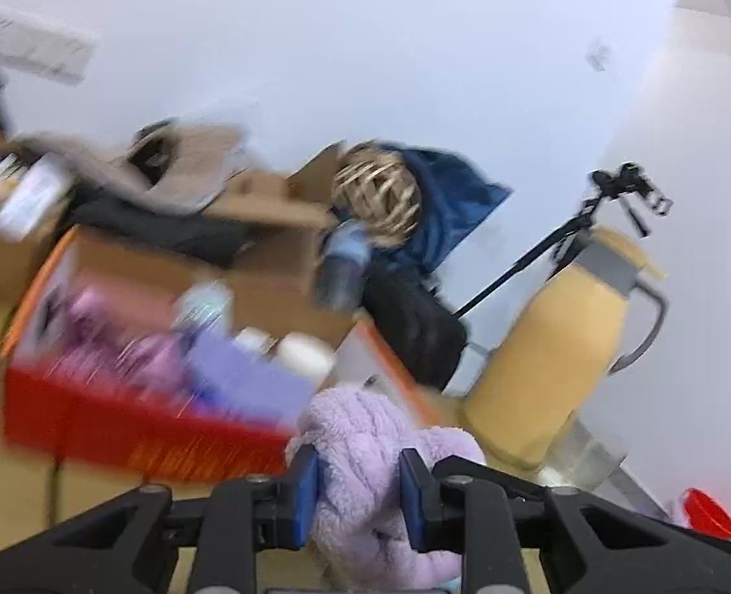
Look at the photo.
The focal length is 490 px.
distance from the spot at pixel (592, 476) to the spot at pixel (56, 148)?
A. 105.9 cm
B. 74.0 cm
B
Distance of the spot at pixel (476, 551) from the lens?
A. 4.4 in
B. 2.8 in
B
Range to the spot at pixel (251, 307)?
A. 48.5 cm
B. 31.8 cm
A
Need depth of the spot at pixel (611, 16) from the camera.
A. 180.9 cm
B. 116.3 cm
B
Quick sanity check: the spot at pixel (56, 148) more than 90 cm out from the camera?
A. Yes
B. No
B
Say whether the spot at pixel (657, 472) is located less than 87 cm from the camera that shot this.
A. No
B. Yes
A
